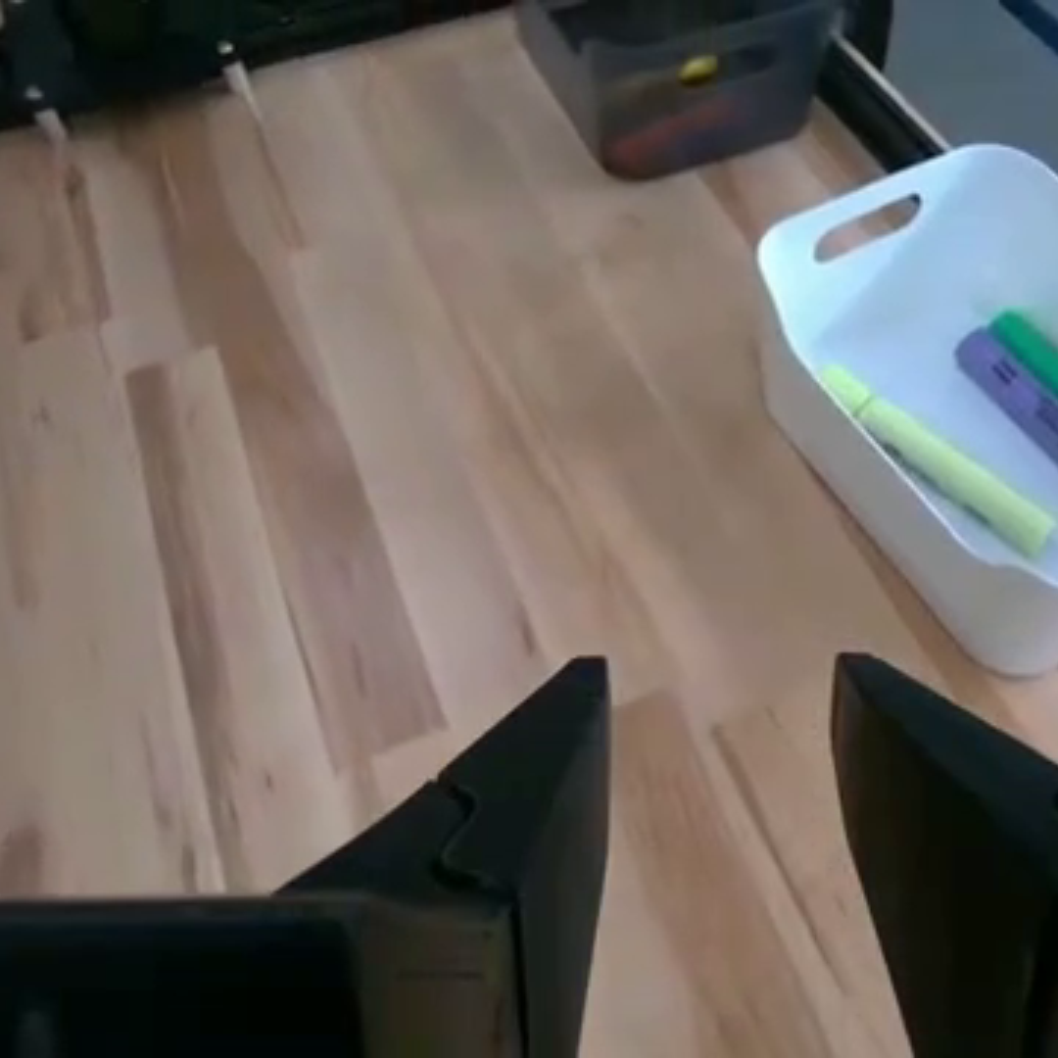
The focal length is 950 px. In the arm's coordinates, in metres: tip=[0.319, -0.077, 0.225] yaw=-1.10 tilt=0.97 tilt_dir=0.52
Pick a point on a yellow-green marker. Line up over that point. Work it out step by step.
Yellow-green marker: pixel (941, 465)
Going straight down, the gripper lands at: (721, 1003)
Error right in the image ≈ 0.100 m
Error up in the image ≈ 0.201 m
Image right, in the arm's axes = (cos(yaw), sin(yaw)) = (cos(-1.10), sin(-1.10)) = (0.454, -0.891)
Image up, in the arm's axes = (-sin(yaw), cos(yaw)) = (0.891, 0.454)
Move = error right · image right + error up · image up = 0.100 · (0.454, -0.891) + 0.201 · (0.891, 0.454) = (0.224, 0.002) m
New position = tip + move = (0.319, -0.077) + (0.224, 0.002) = (0.543, -0.075) m
Length of the move = √(0.224² + 0.002²) = 0.224 m
Lined up to begin with (within 0.02 m)? 0.224 ≥ 0.02, so no
